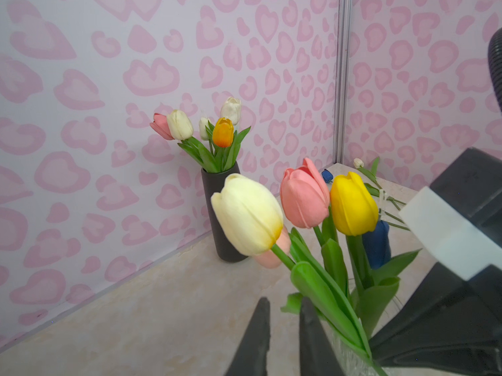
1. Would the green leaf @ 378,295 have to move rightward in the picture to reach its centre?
no
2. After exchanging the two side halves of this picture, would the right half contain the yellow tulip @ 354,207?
no
